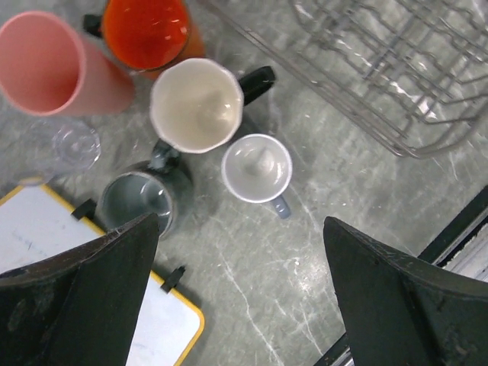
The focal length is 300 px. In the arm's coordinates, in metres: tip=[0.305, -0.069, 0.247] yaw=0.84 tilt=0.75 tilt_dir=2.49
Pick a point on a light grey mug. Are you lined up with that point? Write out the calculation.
Light grey mug: at (258, 168)
Spot straight below the gripper: (262, 178)
Error right in the image ≈ -0.004 m
Error up in the image ≈ 0.012 m
Image right, in the arm's axes = (cos(yaw), sin(yaw)) = (cos(0.84), sin(0.84)) = (0.667, 0.745)
Image up, in the arm's axes = (-sin(yaw), cos(yaw)) = (-0.745, 0.667)
Move = error right × image right + error up × image up = -0.004 × (0.667, 0.745) + 0.012 × (-0.745, 0.667) = (-0.012, 0.005) m
Goal = tip + move = (0.305, -0.069) + (-0.012, 0.005) = (0.293, -0.064) m
Distance to move = √((-0.012)² + 0.005²) = 0.013 m
Lined up (within 0.02 m)? 0.013 < 0.02, so yes
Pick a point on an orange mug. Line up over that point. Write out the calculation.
Orange mug: at (145, 27)
Spot straight below the gripper: (262, 178)
Error right in the image ≈ -0.135 m
Error up in the image ≈ 0.179 m
Image right, in the arm's axes = (cos(yaw), sin(yaw)) = (cos(0.84), sin(0.84)) = (0.667, 0.745)
Image up, in the arm's axes = (-sin(yaw), cos(yaw)) = (-0.745, 0.667)
Move = error right × image right + error up × image up = -0.135 × (0.667, 0.745) + 0.179 × (-0.745, 0.667) = (-0.223, 0.019) m
Goal = tip + move = (0.305, -0.069) + (-0.223, 0.019) = (0.082, -0.050) m
Distance to move = √((-0.223)² + 0.019²) = 0.224 m
Lined up already (within 0.02 m)? 0.224 ≥ 0.02, so no
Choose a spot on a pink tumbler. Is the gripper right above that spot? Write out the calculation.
Pink tumbler: at (42, 65)
Spot straight below the gripper: (262, 178)
Error right in the image ≈ -0.214 m
Error up in the image ≈ 0.121 m
Image right, in the arm's axes = (cos(yaw), sin(yaw)) = (cos(0.84), sin(0.84)) = (0.667, 0.745)
Image up, in the arm's axes = (-sin(yaw), cos(yaw)) = (-0.745, 0.667)
Move = error right × image right + error up × image up = -0.214 × (0.667, 0.745) + 0.121 × (-0.745, 0.667) = (-0.233, -0.079) m
Goal = tip + move = (0.305, -0.069) + (-0.233, -0.079) = (0.072, -0.148) m
Distance to move = √((-0.233)² + (-0.079)²) = 0.246 m
Lined up (within 0.02 m)? 0.246 ≥ 0.02, so no
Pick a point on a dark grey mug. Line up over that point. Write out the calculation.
Dark grey mug: at (137, 202)
Spot straight below the gripper: (262, 178)
Error right in the image ≈ -0.158 m
Error up in the image ≈ -0.030 m
Image right, in the arm's axes = (cos(yaw), sin(yaw)) = (cos(0.84), sin(0.84)) = (0.667, 0.745)
Image up, in the arm's axes = (-sin(yaw), cos(yaw)) = (-0.745, 0.667)
Move = error right × image right + error up × image up = -0.158 × (0.667, 0.745) + (-0.030) × (-0.745, 0.667) = (-0.083, -0.138) m
Goal = tip + move = (0.305, -0.069) + (-0.083, -0.138) = (0.222, -0.207) m
Distance to move = √((-0.083)² + (-0.138)²) = 0.161 m
Lined up already (within 0.02 m)? 0.161 ≥ 0.02, so no
